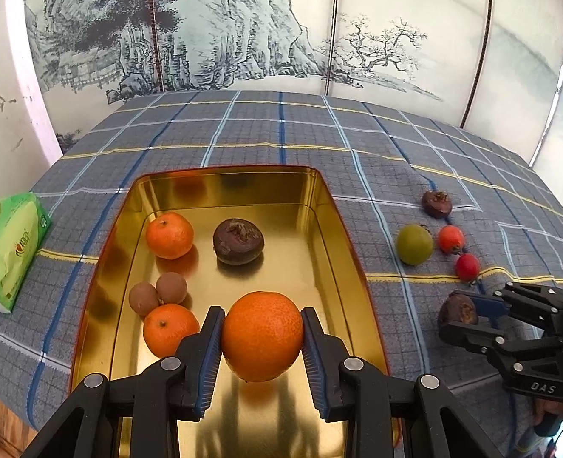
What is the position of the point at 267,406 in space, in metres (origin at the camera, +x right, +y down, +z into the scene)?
(-0.007, 0.114, 0.141)

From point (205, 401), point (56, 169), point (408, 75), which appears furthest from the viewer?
point (408, 75)

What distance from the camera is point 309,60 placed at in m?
0.641

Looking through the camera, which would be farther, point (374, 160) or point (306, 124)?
point (306, 124)

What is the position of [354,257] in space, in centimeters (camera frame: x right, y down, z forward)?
(5.0, 1.9, 17.4)

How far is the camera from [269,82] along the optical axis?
0.681 metres

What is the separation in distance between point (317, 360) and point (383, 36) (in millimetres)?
823

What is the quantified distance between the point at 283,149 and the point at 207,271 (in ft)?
0.736

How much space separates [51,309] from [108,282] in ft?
0.298

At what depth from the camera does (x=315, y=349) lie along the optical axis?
0.290 feet

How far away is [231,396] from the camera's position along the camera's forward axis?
0.470 ft

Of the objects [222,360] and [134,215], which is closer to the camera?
[222,360]

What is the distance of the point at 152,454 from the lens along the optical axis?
0.036 metres

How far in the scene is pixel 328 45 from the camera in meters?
0.606

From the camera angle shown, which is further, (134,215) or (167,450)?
(134,215)

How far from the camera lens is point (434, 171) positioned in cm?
37.9

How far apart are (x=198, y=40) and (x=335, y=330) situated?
764 mm

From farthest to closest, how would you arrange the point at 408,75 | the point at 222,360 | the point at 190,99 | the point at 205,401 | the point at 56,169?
1. the point at 408,75
2. the point at 190,99
3. the point at 56,169
4. the point at 222,360
5. the point at 205,401

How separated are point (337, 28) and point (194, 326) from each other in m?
0.786

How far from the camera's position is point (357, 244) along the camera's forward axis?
9.71 inches

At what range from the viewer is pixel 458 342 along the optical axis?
14.6 centimetres

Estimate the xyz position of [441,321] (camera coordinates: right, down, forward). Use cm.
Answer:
(12.3, 6.7, 16.2)

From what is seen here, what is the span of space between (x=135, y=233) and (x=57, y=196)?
8.08 inches
